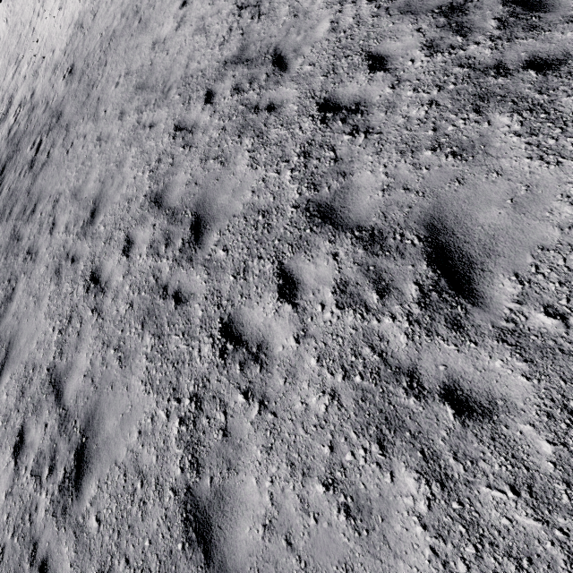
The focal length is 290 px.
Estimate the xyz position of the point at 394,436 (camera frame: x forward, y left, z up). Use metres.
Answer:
(2.73, -1.03, -1.43)

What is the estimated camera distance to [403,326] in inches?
121

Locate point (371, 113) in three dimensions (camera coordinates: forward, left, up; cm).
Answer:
(443, -131, 268)

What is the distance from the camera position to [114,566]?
11.5 feet

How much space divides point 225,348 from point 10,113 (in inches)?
959

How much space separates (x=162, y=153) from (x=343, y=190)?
203 inches

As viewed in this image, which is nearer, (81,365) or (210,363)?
(210,363)

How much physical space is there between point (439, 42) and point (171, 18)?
34.1 ft

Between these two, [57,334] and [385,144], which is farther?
[57,334]

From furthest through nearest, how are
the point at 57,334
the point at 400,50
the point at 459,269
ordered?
the point at 57,334 > the point at 400,50 > the point at 459,269

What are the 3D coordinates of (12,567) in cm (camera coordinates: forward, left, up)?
(421, 403, -412)

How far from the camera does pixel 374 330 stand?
3.18 metres

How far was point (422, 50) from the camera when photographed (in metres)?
4.43

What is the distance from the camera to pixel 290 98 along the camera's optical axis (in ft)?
18.1

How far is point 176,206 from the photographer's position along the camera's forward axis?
585 centimetres

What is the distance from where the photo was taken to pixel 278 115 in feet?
17.9

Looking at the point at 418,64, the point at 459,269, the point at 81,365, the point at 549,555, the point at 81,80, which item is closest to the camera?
the point at 549,555

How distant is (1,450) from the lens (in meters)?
5.40

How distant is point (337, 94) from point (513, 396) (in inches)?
199

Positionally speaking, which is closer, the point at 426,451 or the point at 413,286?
the point at 426,451

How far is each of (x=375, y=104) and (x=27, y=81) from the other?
80.6ft

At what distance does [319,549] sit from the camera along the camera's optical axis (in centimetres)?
266

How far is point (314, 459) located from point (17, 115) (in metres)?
23.9
